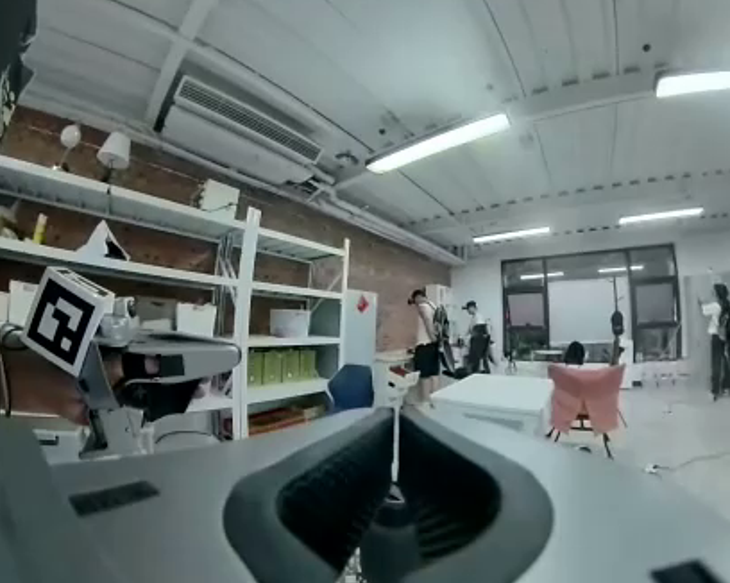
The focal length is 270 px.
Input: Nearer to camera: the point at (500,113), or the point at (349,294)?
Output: The point at (500,113).
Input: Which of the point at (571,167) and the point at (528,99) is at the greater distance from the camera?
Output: The point at (571,167).
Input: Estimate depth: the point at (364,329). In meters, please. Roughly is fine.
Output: 2.9 m.
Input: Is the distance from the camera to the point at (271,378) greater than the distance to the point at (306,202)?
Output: No.
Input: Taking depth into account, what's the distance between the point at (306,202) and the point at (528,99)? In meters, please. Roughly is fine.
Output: 2.4 m.
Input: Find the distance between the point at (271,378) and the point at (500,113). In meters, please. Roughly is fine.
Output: 2.7 m.
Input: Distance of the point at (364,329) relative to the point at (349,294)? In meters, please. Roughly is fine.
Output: 0.4 m.
